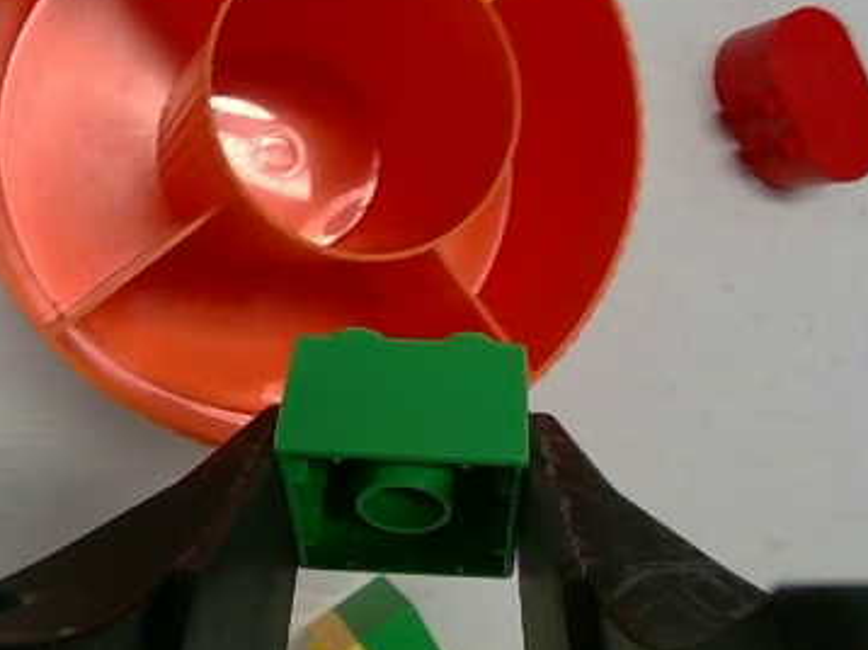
(1) Would it be accurate to say the small green brick near (379,614) is farther from the camera than the green plastic cube near (401,435)?
Solution: yes
(2) If the green plastic cube near (401,435) were perfectly sharp in this shot, would any blur on the small green brick near (379,614) come from it being behind the focus or in front of the focus?
Solution: behind the focus
(3) If a horizontal line sweeps up the photo from its bottom edge, which would it touch first, the green plastic cube near (401,435) or the small green brick near (379,614)?
Solution: the small green brick
